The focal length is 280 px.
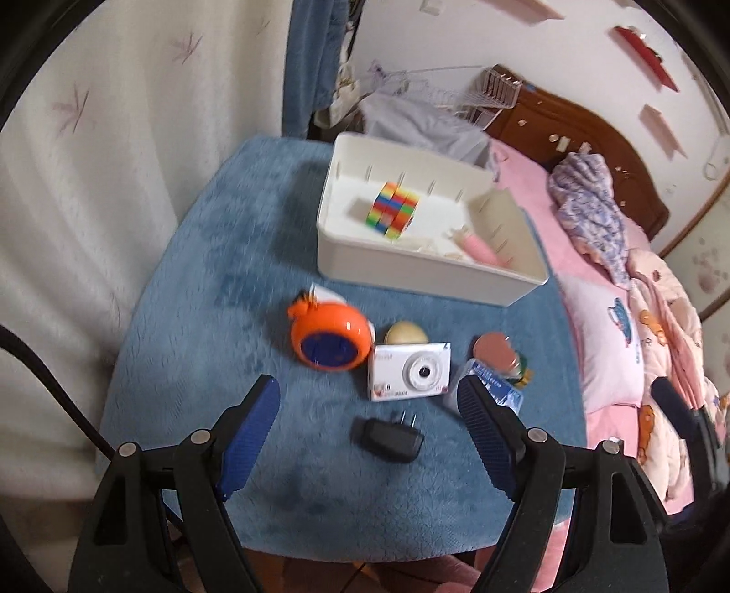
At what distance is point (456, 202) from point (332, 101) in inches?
20.94

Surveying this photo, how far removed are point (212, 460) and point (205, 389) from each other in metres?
0.220

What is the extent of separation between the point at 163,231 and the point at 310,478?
363mm

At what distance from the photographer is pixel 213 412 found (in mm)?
235

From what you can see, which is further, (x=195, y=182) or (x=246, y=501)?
(x=195, y=182)

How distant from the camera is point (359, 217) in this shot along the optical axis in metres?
0.408

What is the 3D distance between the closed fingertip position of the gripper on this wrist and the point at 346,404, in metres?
0.157

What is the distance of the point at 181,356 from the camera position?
25.2cm

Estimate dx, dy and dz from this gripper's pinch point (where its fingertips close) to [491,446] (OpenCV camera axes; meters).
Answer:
(0.042, 0.012, -0.053)

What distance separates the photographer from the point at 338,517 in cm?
21.2

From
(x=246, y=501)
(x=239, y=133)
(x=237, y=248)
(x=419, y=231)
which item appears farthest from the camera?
(x=239, y=133)

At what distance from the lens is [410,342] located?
0.300m

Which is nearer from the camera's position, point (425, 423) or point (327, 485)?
point (327, 485)

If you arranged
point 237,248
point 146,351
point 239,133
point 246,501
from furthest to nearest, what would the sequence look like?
point 239,133
point 237,248
point 146,351
point 246,501

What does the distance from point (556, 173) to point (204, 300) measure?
1457 mm

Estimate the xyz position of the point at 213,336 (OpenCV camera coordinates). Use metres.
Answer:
(-0.166, 0.035, 0.272)

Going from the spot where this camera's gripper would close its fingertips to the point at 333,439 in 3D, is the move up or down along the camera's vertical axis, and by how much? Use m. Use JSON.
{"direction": "down", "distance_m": 0.097}

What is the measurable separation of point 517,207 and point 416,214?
173mm

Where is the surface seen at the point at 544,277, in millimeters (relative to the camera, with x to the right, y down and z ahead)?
(244, -37, 325)

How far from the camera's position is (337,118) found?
2.663 feet

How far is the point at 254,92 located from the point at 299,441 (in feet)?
1.994

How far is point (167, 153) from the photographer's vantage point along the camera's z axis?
0.289 meters

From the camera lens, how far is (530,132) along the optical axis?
0.964m

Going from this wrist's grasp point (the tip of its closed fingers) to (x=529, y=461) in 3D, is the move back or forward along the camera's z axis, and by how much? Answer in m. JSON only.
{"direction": "back", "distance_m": 0.069}

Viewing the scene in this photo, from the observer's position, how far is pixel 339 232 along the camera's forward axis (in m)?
0.384

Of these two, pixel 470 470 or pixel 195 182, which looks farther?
pixel 195 182

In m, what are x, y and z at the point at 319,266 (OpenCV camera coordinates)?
(-0.055, -0.045, 0.326)
